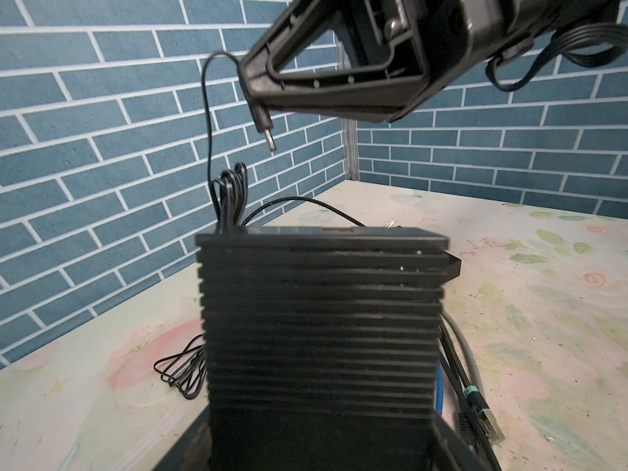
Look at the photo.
the plug @ [263, 122] observed depth: 13 centimetres.
sensor-to-switch @ [321, 326] distance: 7 centimetres.
point [587, 320] depth from viewpoint: 31 centimetres.
depth reading for point [573, 232]: 46 centimetres.
3D distance between the switch @ [321, 326] and the plug @ [263, 122]: 10 centimetres.
point [70, 168] depth from viewpoint: 43 centimetres.
point-to-point distance point [70, 168]–point [291, 95]: 48 centimetres.
deeper object, point [116, 209] vs point [332, 131]: Point [332, 131].
